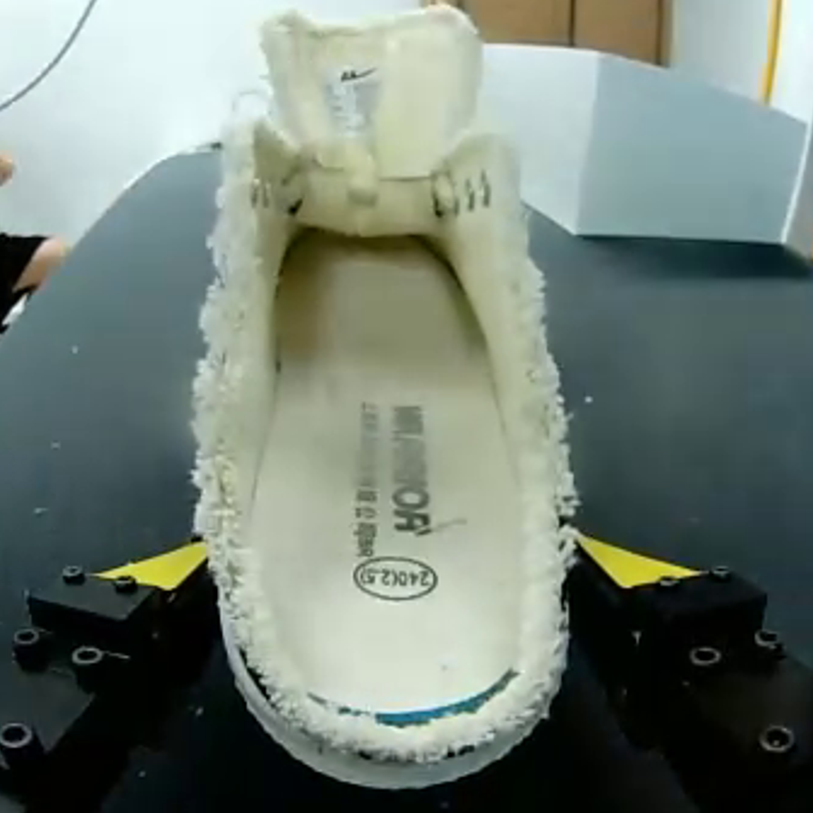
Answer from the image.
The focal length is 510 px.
Does a 5 inches opening suffice to grasp the sneaker across its width? (Y/N) -> Y.
